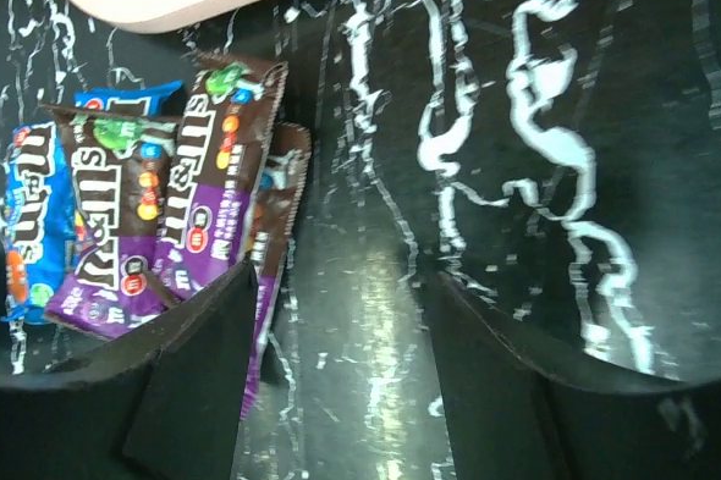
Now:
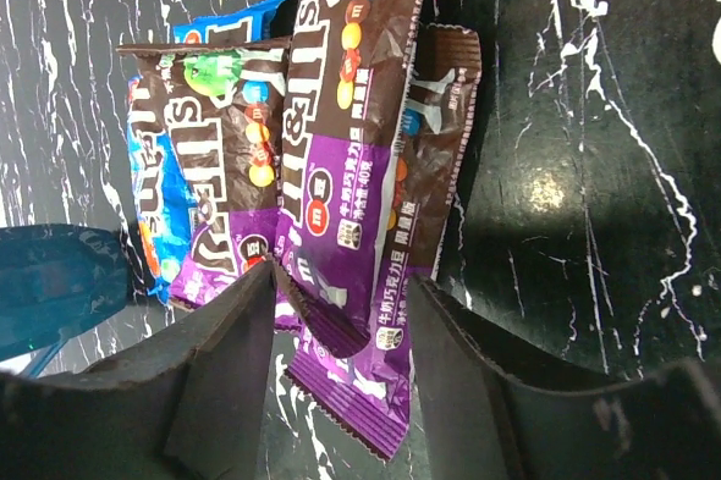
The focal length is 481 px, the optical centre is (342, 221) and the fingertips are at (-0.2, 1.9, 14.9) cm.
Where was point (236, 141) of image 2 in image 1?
[130, 184]
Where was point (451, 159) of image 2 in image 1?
[289, 205]
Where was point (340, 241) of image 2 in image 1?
[214, 254]
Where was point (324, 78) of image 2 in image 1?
[208, 148]
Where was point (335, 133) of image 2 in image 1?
[214, 184]
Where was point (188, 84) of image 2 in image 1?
[96, 139]
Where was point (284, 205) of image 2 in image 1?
[165, 234]
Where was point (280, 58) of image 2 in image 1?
[171, 130]
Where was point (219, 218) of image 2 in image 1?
[110, 240]
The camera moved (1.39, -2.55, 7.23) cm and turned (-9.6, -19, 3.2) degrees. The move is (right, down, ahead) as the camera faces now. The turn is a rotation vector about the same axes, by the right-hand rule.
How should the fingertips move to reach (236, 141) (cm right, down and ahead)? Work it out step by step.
In image 1: (130, 184)
Lens distortion: small
With the camera's turn undone = (130, 184) rotated by (9.6, 19, -3.2) degrees = (295, 114)
Parallax in x = 295 - 236 = 59 px
Pixels from centre = 295 - 342 = -47 px
Depth = (focal length * move right - pixels from centre * move ahead) / parallax = (481 * 1.39 - (-47) * 7.23) / 59 = (668.59 - (-339.81)) / 59 = 1008.4 / 59 = 17.1 cm
Right of the camera = (x - centre x) * depth / focal length = (236 - 342) * 17.1 / 481 = -3.8 cm
Down from the camera = (y - centre y) * depth / focal length = (141 - 221) * 17.1 / 481 = -2.8 cm
From the fingertips = (right, down, depth) - fingertips = (-3.8, -2.8, 17.1) - (-0.2, 1.9, 14.9) = (-3.6, -4.7, 2.2) cm
Is that point where the fingertips would close? no
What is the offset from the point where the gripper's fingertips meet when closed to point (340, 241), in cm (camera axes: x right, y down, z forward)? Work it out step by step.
In image 1: (214, 254)
Lens distortion: small
With the camera's turn undone = (214, 254) rotated by (9.6, 19, -3.2) degrees = (376, 175)
Parallax in y = 175 - 241 = -66 px
Pixels from centre = 175 - 221 = -46 px
Depth = (focal length * move down - pixels from centre * move ahead) / parallax = (481 * (-2.55) - (-46) * 7.23) / (-66) = (-1226.55 - (-332.58)) / (-66) = -893.97 / (-66) = 13.5 cm
Right of the camera = (x - centre x) * depth / focal length = (340 - 342) * 13.5 / 481 = -0.1 cm
Down from the camera = (y - centre y) * depth / focal length = (241 - 221) * 13.5 / 481 = 0.6 cm
From the fingertips = (right, down, depth) - fingertips = (-0.1, 0.6, 13.5) - (-0.2, 1.9, 14.9) = (0.1, -1.3, -1.4) cm
Is that point where the fingertips would close? no
